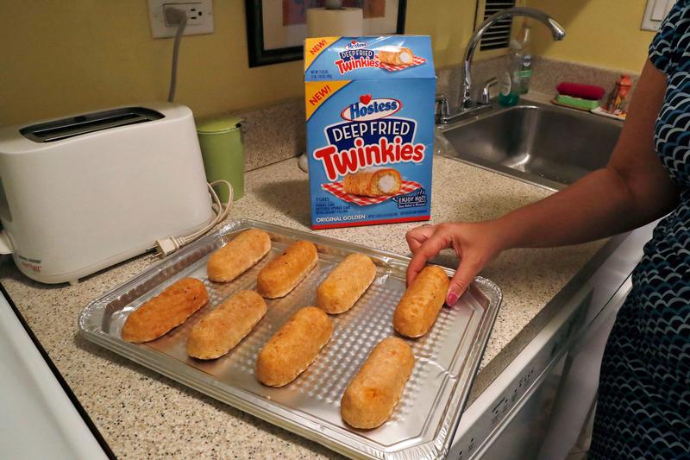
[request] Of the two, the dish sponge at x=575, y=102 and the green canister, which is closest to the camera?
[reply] The green canister
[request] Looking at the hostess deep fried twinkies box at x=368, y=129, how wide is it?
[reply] Approx. 157 mm
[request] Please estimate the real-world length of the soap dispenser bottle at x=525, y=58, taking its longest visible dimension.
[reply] Approx. 162 mm
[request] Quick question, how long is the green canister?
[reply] Approx. 116 mm
